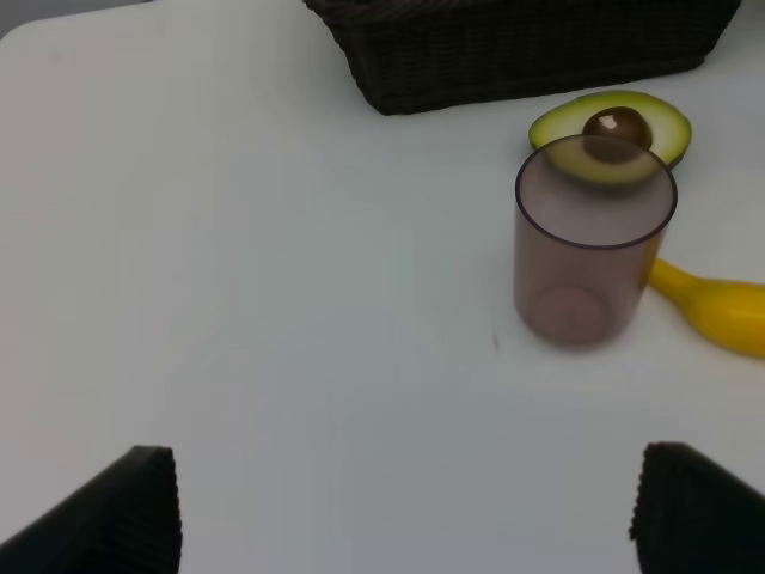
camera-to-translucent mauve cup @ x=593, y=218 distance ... 34.4 cm
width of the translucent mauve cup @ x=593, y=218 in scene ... 6.1 cm
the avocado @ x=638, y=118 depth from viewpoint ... 41.3 cm
